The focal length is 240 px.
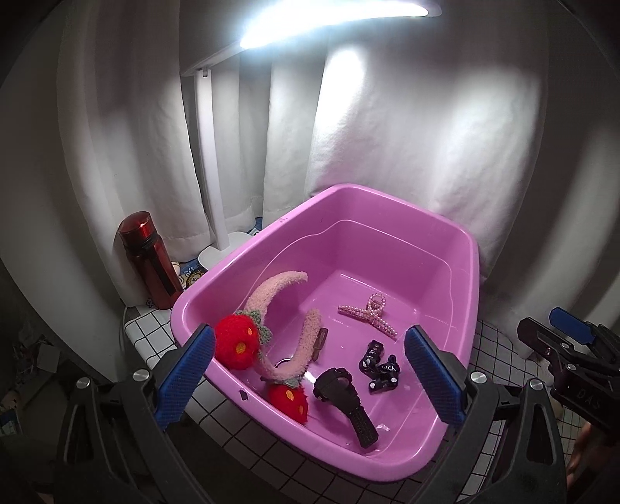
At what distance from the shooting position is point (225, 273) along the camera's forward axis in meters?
0.23

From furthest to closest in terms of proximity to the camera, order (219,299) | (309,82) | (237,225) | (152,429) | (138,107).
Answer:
(237,225)
(309,82)
(138,107)
(219,299)
(152,429)

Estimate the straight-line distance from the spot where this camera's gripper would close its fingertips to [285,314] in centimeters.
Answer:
26.3

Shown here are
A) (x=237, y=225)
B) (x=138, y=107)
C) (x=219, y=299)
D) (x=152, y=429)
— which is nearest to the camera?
(x=152, y=429)

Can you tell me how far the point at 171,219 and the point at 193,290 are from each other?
297 millimetres

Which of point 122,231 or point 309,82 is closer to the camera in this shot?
point 122,231

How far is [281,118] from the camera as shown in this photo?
0.39 m

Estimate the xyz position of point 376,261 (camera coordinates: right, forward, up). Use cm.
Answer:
(12.4, 43.8, -0.3)

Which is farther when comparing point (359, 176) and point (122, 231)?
point (359, 176)

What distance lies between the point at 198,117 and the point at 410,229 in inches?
15.88

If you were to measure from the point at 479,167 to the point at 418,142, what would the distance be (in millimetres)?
125

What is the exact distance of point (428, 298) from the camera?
39.2cm

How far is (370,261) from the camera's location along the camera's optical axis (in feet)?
1.46

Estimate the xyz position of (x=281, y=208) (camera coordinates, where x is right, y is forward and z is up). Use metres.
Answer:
(-0.067, 0.544, 0.119)

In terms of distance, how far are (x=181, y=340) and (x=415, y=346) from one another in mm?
173

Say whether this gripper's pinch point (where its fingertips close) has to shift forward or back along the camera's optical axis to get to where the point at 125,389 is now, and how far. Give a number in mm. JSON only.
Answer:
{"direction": "back", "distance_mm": 78}

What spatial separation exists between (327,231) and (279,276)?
13.6 centimetres

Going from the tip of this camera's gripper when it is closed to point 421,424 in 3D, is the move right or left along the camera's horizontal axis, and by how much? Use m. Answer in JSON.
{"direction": "right", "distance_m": 0.093}

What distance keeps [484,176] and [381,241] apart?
217 millimetres

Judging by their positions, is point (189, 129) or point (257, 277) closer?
point (257, 277)

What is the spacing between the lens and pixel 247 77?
365 millimetres

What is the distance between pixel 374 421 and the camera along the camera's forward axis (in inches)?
10.87

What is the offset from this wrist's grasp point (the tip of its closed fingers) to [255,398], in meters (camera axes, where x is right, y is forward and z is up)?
(-0.038, 0.010, -0.061)

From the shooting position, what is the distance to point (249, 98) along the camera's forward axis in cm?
41.1

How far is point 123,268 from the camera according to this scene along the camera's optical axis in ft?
1.08

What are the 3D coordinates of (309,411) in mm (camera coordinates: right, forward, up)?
(-2, 289, -216)

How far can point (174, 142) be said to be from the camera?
319mm
